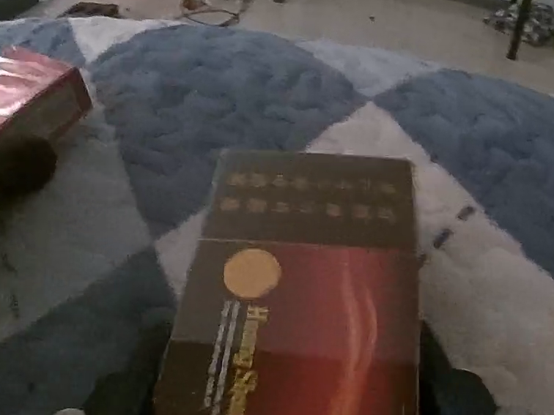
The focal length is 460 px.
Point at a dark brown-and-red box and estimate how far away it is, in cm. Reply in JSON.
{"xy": [298, 331], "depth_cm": 9.9}
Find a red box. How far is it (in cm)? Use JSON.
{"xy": [5, 104], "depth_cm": 16.4}
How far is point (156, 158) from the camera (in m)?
0.186
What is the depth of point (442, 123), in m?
0.198
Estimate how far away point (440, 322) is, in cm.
13.1
